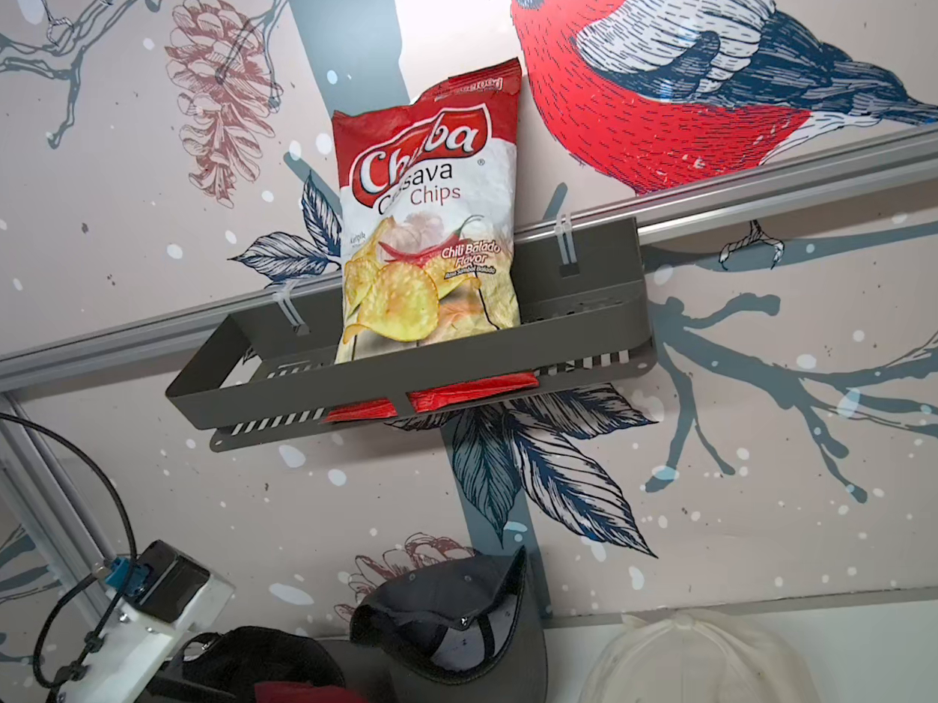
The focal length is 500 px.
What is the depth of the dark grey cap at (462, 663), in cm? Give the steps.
Real size ≈ 16.5 cm
Opposite edges: (390, 677), (544, 648)
Size in pixels = √((544 - 390)² + (677 - 648)²) = 157 px
Depth = focal length · real size / size in pixels = 500 · 16.5 / 157 = 52.5 cm
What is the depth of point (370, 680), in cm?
56.7
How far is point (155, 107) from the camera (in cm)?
49.6
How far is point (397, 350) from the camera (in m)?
0.37
